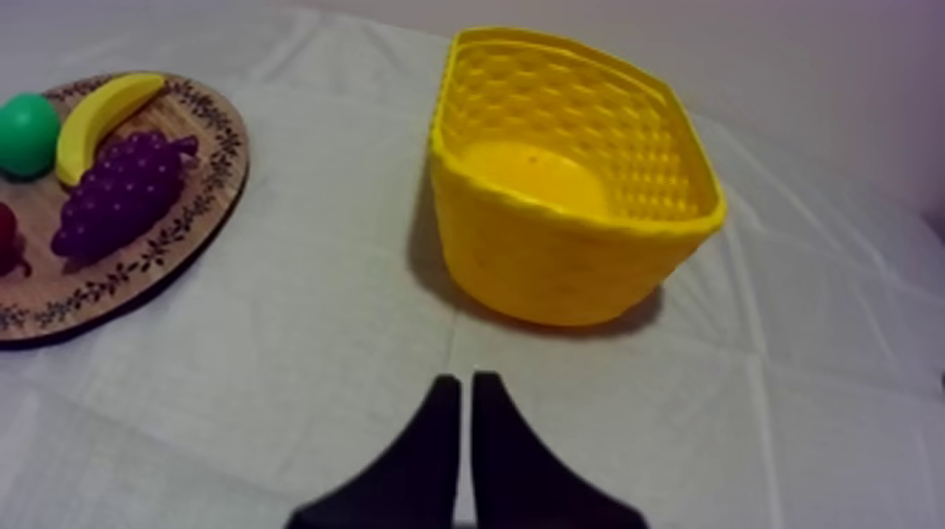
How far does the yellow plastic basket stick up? 0.104 m.
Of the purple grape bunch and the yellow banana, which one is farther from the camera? The yellow banana.
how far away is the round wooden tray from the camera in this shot 0.254 m.
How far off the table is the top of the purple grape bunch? 0.047 m.
